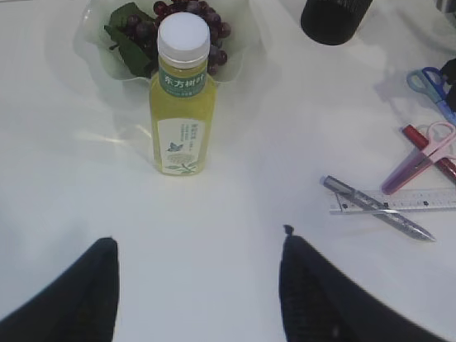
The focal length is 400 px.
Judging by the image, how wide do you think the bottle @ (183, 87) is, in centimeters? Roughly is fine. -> Side to side, the width of the bottle @ (183, 87) is about 6 centimeters.
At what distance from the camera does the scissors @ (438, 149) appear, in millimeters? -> From where the picture was taken, the scissors @ (438, 149) is about 486 millimeters away.
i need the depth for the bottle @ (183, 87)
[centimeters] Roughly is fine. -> The bottle @ (183, 87) has a depth from the camera of 33 centimeters.
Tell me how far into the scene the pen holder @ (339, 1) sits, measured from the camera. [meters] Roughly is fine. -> The pen holder @ (339, 1) sits 0.51 meters from the camera.
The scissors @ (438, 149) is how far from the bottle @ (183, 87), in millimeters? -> Measured in 3D, the distance from the bottle @ (183, 87) to the scissors @ (438, 149) is 339 millimeters.
